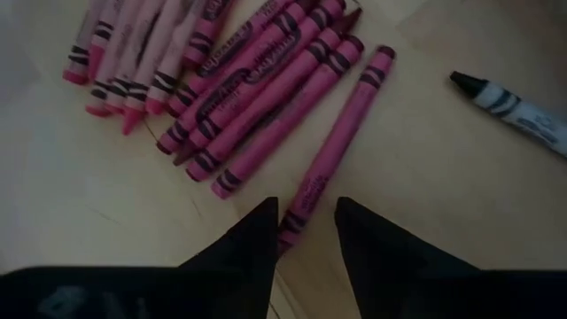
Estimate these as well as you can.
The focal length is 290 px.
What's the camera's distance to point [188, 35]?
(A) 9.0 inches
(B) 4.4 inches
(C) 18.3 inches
(B) 4.4 inches

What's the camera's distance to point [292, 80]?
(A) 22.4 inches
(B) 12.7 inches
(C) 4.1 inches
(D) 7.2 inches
(C) 4.1 inches

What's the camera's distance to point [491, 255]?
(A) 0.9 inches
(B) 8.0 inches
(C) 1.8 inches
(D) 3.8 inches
(D) 3.8 inches

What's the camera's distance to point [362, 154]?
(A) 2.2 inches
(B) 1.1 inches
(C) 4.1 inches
(C) 4.1 inches

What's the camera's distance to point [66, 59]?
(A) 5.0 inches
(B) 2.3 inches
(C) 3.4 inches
(A) 5.0 inches

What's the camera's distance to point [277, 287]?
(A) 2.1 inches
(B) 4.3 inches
(B) 4.3 inches

